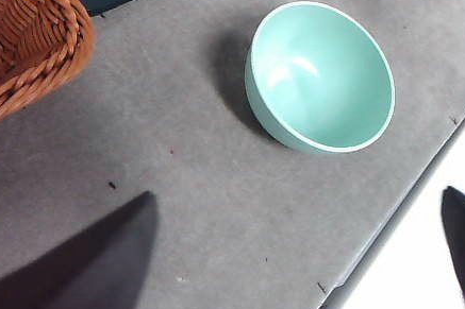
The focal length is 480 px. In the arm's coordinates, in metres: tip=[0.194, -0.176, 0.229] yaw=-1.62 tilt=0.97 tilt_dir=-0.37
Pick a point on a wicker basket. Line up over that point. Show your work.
Wicker basket: at (21, 28)
Where the gripper would land: (156, 304)
Gap right in the image ~ -0.106 m
Gap up in the image ~ 0.140 m
Image right, in the arm's axes = (cos(yaw), sin(yaw)) = (cos(-1.62), sin(-1.62)) = (-0.049, -0.999)
Image up, in the arm's axes = (-sin(yaw), cos(yaw)) = (0.999, -0.049)
Move = gap right * image right + gap up * image up = -0.106 * (-0.049, -0.999) + 0.140 * (0.999, -0.049) = (0.145, 0.099) m
Target = tip + move = (0.194, -0.176) + (0.145, 0.099) = (0.339, -0.077) m
Distance to move = sqrt(0.145**2 + 0.099**2) = 0.176 m
Already lined up (within 0.02 m)? 0.176 >= 0.02, so no
